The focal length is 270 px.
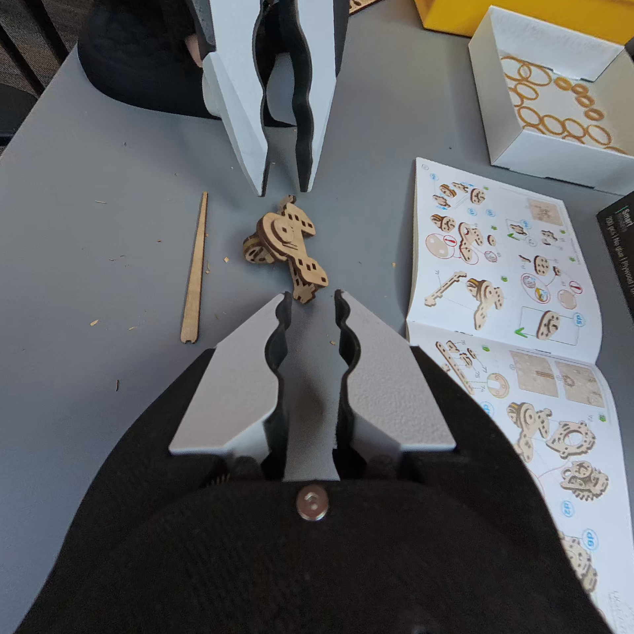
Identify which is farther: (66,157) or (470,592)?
(66,157)

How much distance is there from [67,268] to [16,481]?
0.348 feet

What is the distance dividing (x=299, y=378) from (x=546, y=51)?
1.488 feet

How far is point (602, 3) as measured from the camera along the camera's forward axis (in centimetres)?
28.6

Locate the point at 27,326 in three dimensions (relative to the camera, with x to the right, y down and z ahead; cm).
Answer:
(-15.0, 0.5, 13.8)

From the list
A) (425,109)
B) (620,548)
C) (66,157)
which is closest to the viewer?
(620,548)

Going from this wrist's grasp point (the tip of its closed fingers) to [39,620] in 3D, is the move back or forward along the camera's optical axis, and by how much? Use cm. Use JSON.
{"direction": "back", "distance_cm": 11.3}

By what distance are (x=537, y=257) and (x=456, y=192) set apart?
0.259ft

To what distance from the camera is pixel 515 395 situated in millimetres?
163

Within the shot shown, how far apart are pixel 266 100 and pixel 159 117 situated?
8.1 cm

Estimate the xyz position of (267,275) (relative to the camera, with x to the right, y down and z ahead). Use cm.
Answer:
(-3.1, -2.7, 17.0)

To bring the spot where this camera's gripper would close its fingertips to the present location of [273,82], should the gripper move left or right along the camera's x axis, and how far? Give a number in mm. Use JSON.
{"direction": "left", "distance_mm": 35}

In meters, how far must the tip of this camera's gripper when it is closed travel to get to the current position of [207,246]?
0.08

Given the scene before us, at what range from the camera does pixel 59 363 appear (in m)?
0.14

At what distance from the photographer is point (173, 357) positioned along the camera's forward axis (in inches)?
5.70

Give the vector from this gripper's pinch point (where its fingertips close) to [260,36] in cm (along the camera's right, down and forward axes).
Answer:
(-4.1, -19.6, 4.5)

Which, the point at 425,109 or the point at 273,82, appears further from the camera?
the point at 425,109

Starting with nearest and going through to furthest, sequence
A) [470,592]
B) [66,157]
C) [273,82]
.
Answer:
[470,592] < [66,157] < [273,82]

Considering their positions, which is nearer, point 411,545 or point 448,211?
point 411,545

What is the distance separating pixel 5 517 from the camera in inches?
4.46

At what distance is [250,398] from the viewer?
0.247ft

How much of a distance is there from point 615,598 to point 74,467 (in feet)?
0.92

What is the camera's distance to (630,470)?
0.543 feet

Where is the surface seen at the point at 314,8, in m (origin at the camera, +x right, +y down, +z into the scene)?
(-0.001, -0.161, 0.139)

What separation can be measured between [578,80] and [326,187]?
378 mm

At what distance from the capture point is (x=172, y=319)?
5.97 inches

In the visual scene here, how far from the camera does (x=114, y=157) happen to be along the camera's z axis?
0.18 m
